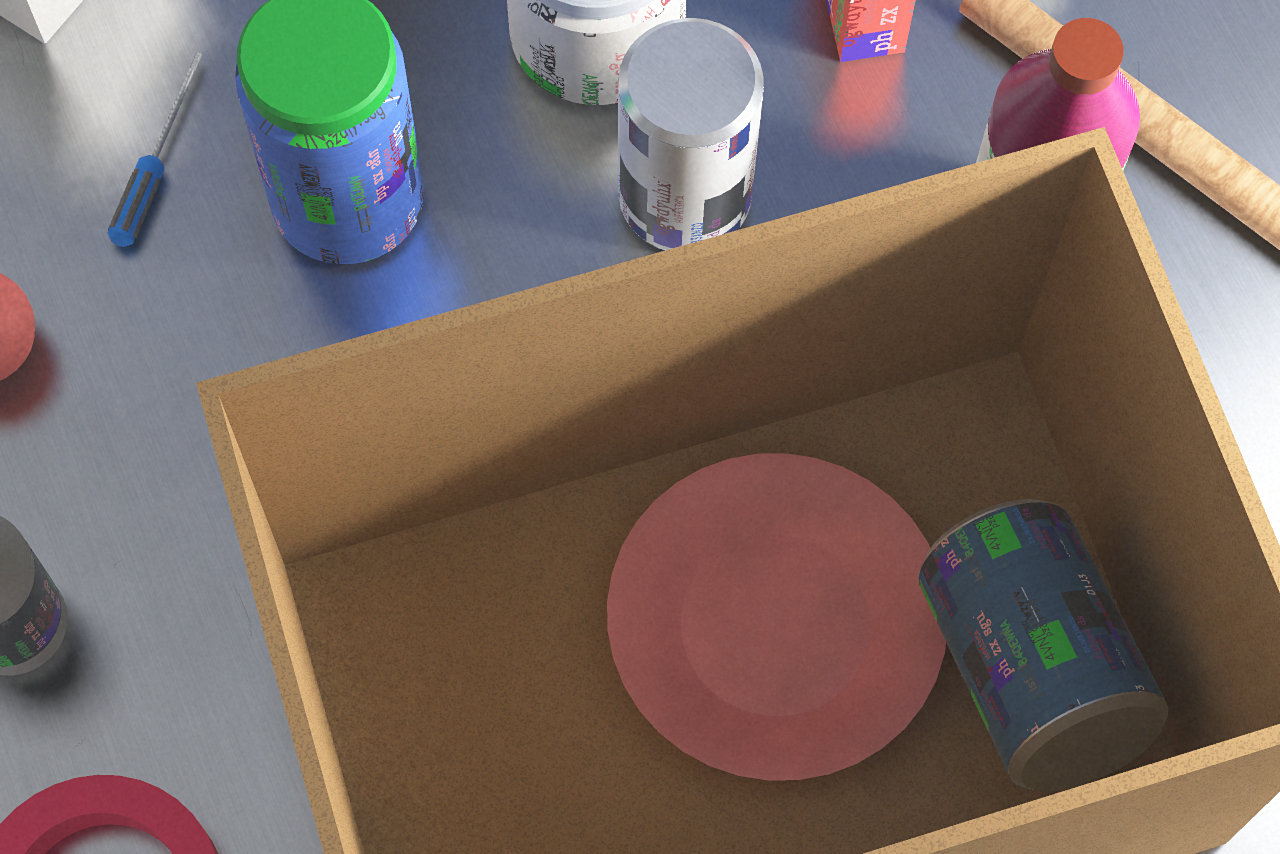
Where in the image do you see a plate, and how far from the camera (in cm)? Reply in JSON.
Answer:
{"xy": [774, 617], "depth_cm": 121.5}

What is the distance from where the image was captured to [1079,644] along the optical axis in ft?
3.639

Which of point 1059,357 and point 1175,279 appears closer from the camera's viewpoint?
point 1059,357

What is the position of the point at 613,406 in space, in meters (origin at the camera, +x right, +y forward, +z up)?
(-0.012, 1.168, 0.009)

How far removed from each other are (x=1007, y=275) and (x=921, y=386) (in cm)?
10.8

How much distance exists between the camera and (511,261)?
1286mm

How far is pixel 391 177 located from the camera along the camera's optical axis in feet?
3.997

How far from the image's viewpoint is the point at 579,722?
120.1 cm

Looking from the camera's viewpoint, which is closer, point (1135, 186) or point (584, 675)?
point (584, 675)

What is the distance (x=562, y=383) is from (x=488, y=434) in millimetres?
49

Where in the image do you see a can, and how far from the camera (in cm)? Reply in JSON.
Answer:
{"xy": [1041, 645], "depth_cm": 111.1}

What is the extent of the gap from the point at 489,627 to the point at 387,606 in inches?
1.92

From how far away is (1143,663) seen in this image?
3.681ft

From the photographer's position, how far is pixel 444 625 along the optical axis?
121.7cm

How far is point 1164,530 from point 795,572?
185 mm

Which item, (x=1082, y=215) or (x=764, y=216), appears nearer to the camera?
(x=1082, y=215)

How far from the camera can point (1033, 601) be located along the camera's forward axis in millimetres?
1122

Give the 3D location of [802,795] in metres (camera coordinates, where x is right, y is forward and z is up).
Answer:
(0.074, 1.189, -0.167)

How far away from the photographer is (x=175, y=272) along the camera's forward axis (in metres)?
1.283
